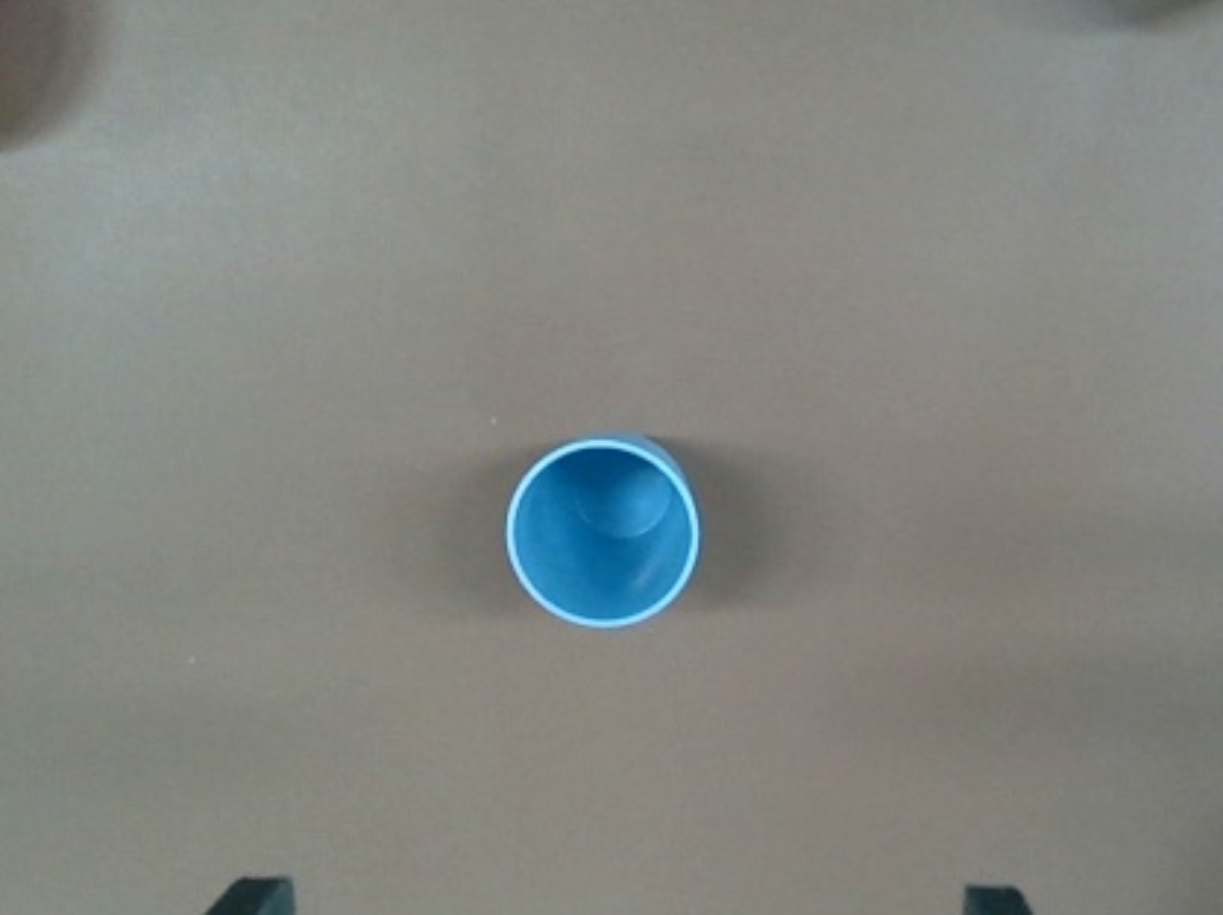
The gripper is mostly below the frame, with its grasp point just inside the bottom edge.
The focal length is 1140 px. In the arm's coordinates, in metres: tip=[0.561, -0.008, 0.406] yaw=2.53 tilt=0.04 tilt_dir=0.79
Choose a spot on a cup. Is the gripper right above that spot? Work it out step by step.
Cup: pixel (605, 523)
Going straight down, the gripper lands at: (686, 524)
Gap right in the picture ≈ -0.042 m
Gap up in the picture ≈ -0.013 m
Picture right, in the arm's axes = (cos(yaw), sin(yaw)) = (cos(2.53), sin(2.53)) = (-0.819, 0.574)
Picture up, in the arm's axes = (-sin(yaw), cos(yaw)) = (-0.574, -0.819)
Move = gap right × picture right + gap up × picture up = -0.042 × (-0.819, 0.574) + (-0.013) × (-0.574, -0.819) = (0.042, -0.013) m
New position = tip + move = (0.561, -0.008) + (0.042, -0.013) = (0.603, -0.021) m
Length of the move = √(0.042² + (-0.013)²) = 0.044 m
Lined up (within 0.02 m)? 0.044 ≥ 0.02, so no
